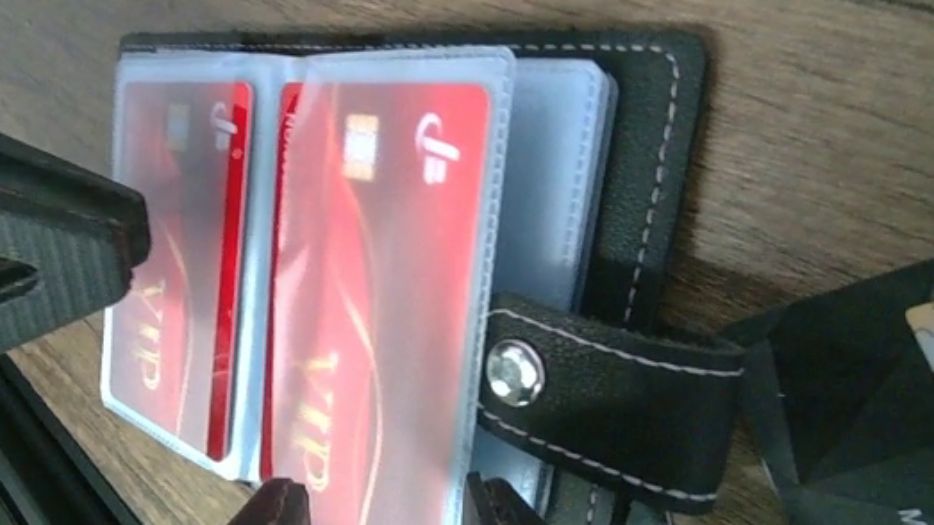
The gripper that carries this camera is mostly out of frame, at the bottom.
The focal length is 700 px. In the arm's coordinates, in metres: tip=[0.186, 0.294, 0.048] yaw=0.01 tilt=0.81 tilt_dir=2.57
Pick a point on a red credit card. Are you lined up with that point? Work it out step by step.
Red credit card: pixel (379, 259)
Spot straight below the gripper: (458, 486)
Gap right in the image ≈ -0.016 m
Gap up in the image ≈ 0.035 m
Image right, in the arm's axes = (cos(yaw), sin(yaw)) = (cos(0.01), sin(0.01)) = (1.000, 0.010)
Image up, in the arm's axes = (-sin(yaw), cos(yaw)) = (-0.010, 1.000)
Move = gap right × image right + gap up × image up = -0.016 × (1.000, 0.010) + 0.035 × (-0.010, 1.000) = (-0.016, 0.035) m
Target = tip + move = (0.186, 0.294) + (-0.016, 0.035) = (0.170, 0.329) m
Distance to move = √((-0.016)² + 0.035²) = 0.038 m
Lined up (within 0.02 m)? 0.038 ≥ 0.02, so no
